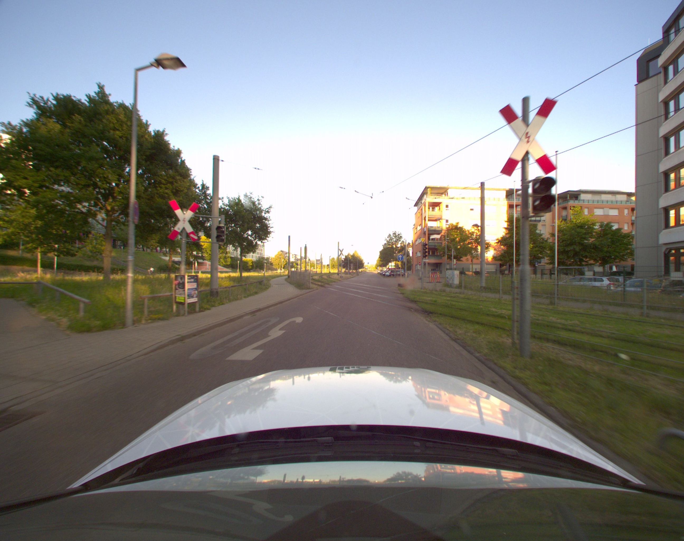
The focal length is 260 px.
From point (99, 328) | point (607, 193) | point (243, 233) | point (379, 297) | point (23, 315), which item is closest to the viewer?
point (99, 328)

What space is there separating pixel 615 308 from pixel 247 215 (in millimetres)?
30564

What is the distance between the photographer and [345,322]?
7.49 metres

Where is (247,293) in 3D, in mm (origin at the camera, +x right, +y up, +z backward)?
(-5497, -1330, -14097)

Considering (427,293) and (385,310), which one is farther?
(427,293)

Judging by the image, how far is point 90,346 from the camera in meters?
4.94

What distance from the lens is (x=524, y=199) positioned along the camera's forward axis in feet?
14.0

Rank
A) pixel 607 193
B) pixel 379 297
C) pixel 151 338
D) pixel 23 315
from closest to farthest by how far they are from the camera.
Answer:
pixel 151 338
pixel 23 315
pixel 379 297
pixel 607 193

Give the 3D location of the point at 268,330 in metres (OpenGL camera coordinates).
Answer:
(-1.99, -1.54, -6.47)

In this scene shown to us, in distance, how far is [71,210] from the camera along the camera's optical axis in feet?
45.8

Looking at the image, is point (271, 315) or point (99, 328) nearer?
point (99, 328)

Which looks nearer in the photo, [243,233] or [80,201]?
[80,201]

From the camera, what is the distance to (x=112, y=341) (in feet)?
17.0

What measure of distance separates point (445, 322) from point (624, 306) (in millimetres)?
9392

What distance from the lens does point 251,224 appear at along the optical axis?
28791mm

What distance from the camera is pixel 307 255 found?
923 inches

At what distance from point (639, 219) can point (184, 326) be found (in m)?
40.3

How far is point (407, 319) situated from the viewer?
25.4ft

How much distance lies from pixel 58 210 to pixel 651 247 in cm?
4786

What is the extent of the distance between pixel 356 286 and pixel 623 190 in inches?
2518

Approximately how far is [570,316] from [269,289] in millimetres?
16203

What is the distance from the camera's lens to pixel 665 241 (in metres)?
22.3

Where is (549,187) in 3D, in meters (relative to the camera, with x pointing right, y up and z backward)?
(3.17, 1.27, -4.02)
